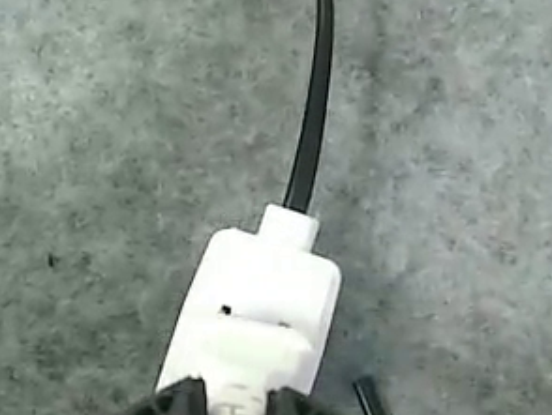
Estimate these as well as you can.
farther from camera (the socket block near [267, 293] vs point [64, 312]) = point [64, 312]
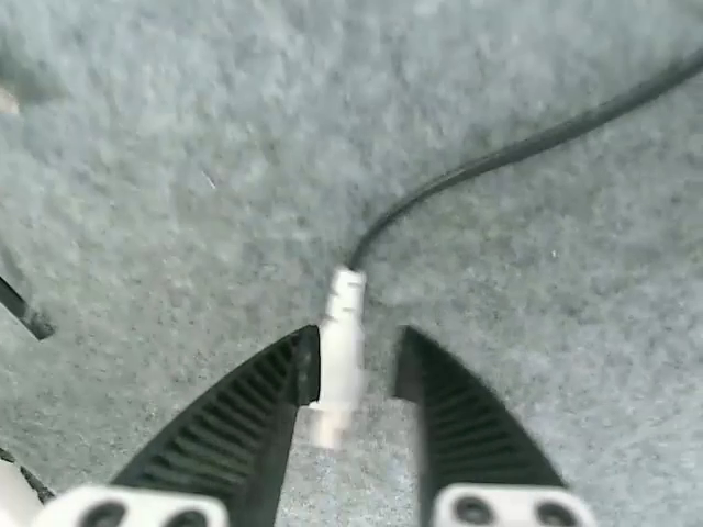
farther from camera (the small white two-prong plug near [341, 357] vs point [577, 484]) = point [577, 484]
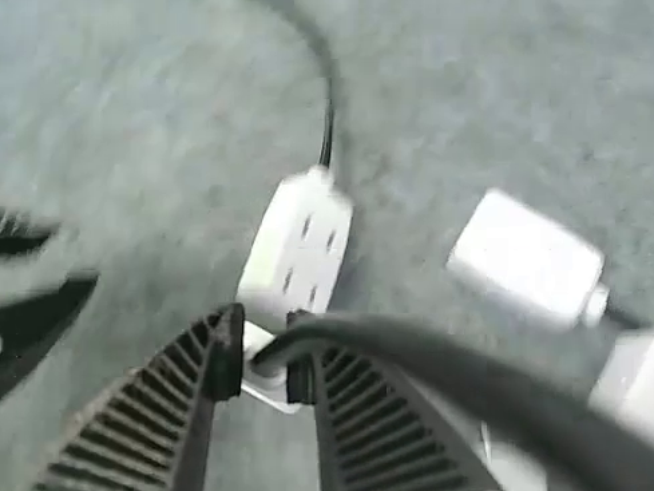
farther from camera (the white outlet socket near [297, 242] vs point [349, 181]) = point [349, 181]
